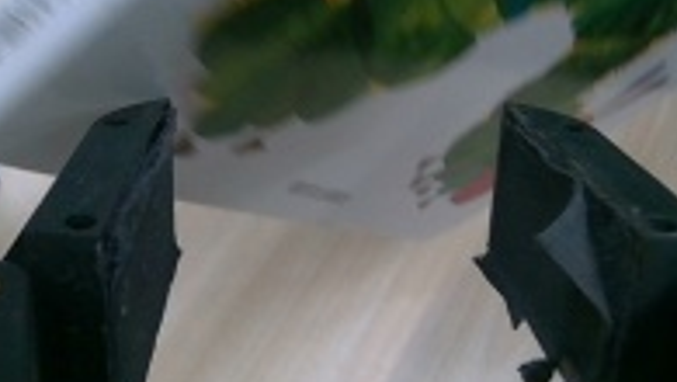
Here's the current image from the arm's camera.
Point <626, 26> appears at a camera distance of 17.9 cm.
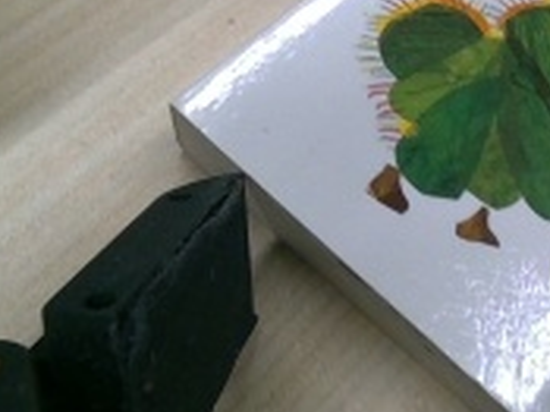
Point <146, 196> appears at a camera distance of 11.3 cm.
